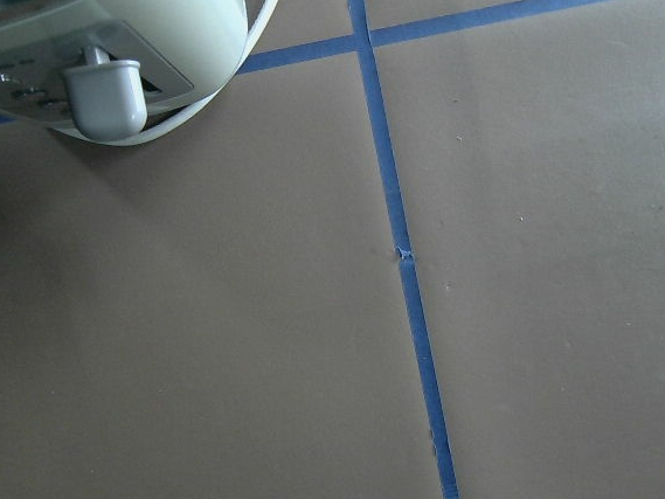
[request] i need the depth for the surface at (479, 348)
Use a full sentence.
[reply] The distance between the lens and the surface at (479, 348) is 345 mm.
[request] What is the distance between the camera and the surface at (464, 281)? Use a full sentence.
[reply] The camera is separated from the surface at (464, 281) by 343 mm.
[request] the depth at the surface at (364, 110)? Use a full sentence.
[reply] The camera's distance to the surface at (364, 110) comes out to 336 mm.
[request] Looking at this photo, what's the depth of the surface at (216, 465)? Use a full sentence.
[reply] The range from the camera to the surface at (216, 465) is 350 mm.
[request] camera to the surface at (523, 437) distance pls
Use a full sentence.
[reply] The camera's distance to the surface at (523, 437) comes out to 349 mm.
